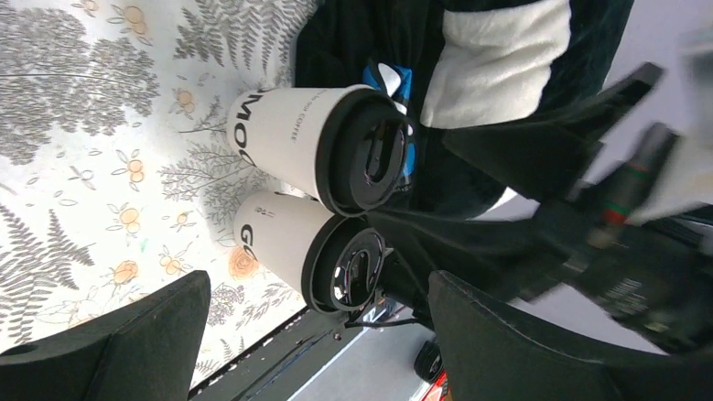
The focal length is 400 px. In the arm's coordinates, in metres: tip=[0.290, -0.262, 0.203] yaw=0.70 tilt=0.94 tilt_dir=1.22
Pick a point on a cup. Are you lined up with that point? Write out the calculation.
Cup: at (320, 136)
Going straight down, the gripper lands at: (104, 169)
Offset right in the image ≈ 0.090 m
Offset up in the image ≈ 0.023 m
Image right, in the arm's axes = (cos(yaw), sin(yaw)) = (cos(0.70), sin(0.70)) = (0.765, 0.644)
Image up, in the arm's axes = (-sin(yaw), cos(yaw)) = (-0.644, 0.765)
Move = offset right · image right + offset up · image up = 0.090 · (0.765, 0.644) + 0.023 · (-0.644, 0.765) = (0.054, 0.076) m
New position = tip + move = (0.290, -0.262) + (0.054, 0.076) = (0.344, -0.186) m
Length of the move = √(0.054² + 0.076²) = 0.093 m
Lined up (within 0.02 m)? 0.093 ≥ 0.02, so no
